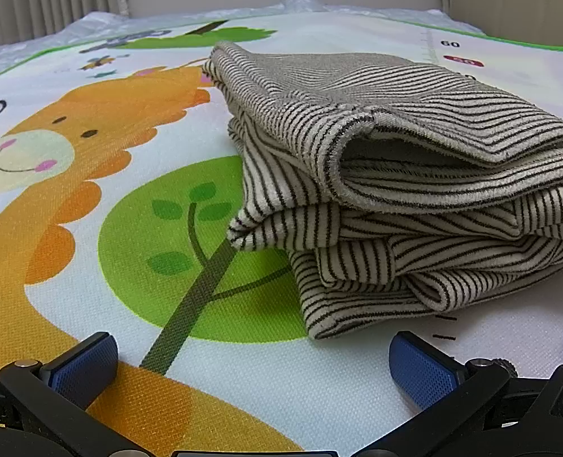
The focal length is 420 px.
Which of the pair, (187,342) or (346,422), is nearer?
(346,422)

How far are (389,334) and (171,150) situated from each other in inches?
7.36

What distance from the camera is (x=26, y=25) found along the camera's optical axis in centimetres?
168.2

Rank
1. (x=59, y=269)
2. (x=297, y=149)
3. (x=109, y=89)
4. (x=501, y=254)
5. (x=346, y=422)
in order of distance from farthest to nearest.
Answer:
(x=109, y=89) → (x=59, y=269) → (x=501, y=254) → (x=346, y=422) → (x=297, y=149)

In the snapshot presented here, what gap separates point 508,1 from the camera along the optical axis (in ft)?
2.342

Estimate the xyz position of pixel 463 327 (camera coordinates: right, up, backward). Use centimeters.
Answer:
(7.5, -4.0, -15.9)

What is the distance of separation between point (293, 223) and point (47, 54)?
810 millimetres

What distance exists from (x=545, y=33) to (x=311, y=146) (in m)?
0.765

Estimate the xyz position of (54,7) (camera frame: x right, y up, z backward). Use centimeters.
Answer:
(-108.7, 109.7, -164.4)

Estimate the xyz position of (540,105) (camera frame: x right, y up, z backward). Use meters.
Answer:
(0.271, 0.129, -0.369)

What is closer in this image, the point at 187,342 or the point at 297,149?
the point at 297,149

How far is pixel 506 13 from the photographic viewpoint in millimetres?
730

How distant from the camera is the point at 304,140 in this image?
10.2 cm

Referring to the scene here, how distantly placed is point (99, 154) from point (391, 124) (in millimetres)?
232

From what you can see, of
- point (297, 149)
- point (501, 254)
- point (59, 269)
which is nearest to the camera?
point (297, 149)

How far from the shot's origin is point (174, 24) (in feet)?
2.629

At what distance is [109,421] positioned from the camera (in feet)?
0.402

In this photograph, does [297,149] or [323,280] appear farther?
[323,280]

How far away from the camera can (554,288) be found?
16.8 cm

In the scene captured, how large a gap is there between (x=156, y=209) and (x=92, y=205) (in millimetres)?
39

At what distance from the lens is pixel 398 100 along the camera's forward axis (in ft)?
0.441

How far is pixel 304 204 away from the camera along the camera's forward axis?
13.0 centimetres

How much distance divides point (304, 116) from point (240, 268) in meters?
0.094
